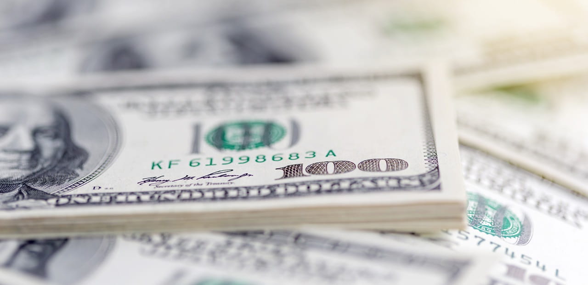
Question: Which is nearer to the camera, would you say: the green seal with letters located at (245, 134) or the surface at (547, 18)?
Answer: The green seal with letters located at (245, 134).

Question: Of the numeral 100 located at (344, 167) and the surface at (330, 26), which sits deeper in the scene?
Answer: The surface at (330, 26).

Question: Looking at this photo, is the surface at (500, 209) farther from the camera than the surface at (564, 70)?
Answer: No.

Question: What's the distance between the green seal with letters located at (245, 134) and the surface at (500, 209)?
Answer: Roughly 5.8 cm.

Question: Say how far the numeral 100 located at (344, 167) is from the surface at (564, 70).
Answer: Roughly 8.9 cm.

